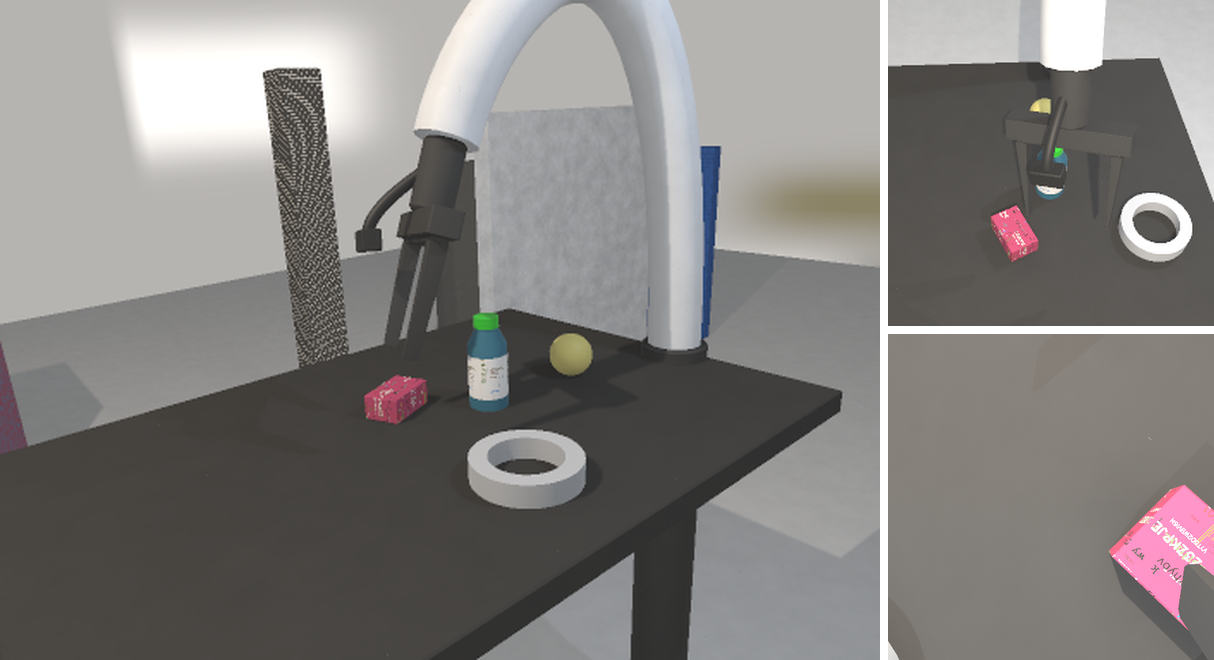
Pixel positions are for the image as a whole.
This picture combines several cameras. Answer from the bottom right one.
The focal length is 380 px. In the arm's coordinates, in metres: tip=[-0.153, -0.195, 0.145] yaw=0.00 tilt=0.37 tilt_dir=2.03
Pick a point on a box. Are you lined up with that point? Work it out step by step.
Box: pixel (1210, 546)
Where the gripper would land: (1035, 551)
Offset right in the image: about 0.080 m
Offset up in the image: about 0.008 m
Image right, in the arm's axes = (cos(yaw), sin(yaw)) = (cos(0.00), sin(0.00)) = (1.000, 0.000)
Image up, in the arm's axes = (-sin(yaw), cos(yaw)) = (0.000, 1.000)
Move = offset right * image right + offset up * image up = 0.080 * (1.000, 0.000) + 0.008 * (0.000, 1.000) = (0.080, 0.008) m
Goal = tip + move = (-0.153, -0.195) + (0.080, 0.008) = (-0.073, -0.187) m
Distance to move = sqrt(0.080^2 + 0.008^2) = 0.080 m
Lined up (within 0.02 m)? 0.080 >= 0.02, so no
